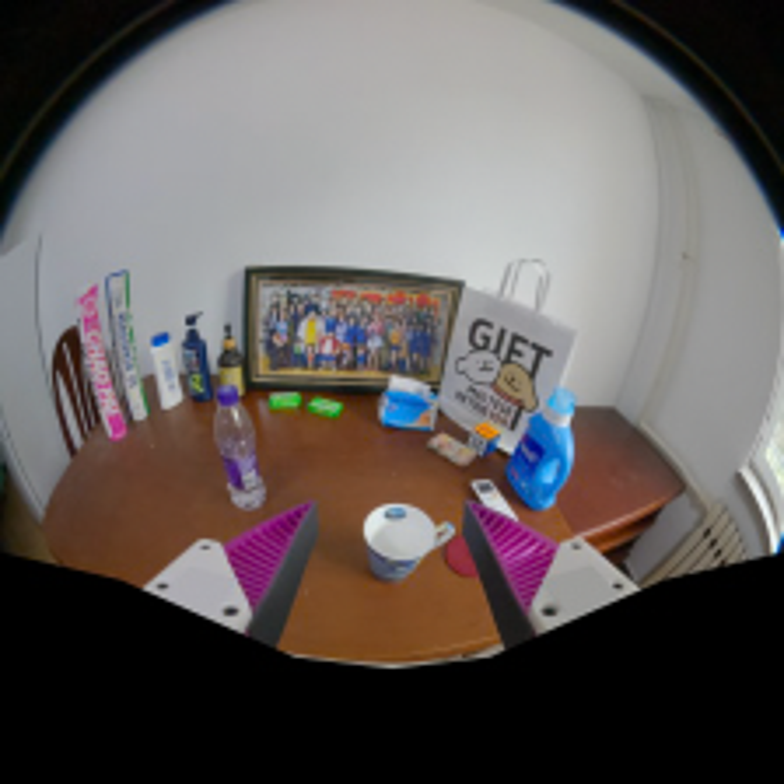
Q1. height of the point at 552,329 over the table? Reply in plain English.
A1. The point at 552,329 is 0.329 m above the table.

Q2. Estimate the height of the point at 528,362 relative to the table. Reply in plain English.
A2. Relative to the table, the height of the point at 528,362 is 0.238 m.

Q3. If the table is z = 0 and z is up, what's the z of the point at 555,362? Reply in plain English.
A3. The point at 555,362 is 0.266 m above the table.

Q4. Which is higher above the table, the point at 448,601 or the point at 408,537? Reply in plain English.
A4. The one that's higher is the point at 408,537.

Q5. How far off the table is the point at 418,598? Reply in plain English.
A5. The point at 418,598 is 0.000 m above the table.

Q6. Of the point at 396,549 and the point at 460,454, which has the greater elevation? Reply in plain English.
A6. The one that's higher is the point at 396,549.

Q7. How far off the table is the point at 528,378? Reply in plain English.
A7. The point at 528,378 is 0.206 m above the table.

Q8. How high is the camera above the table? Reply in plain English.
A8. The camera is 0.446 m above the table.

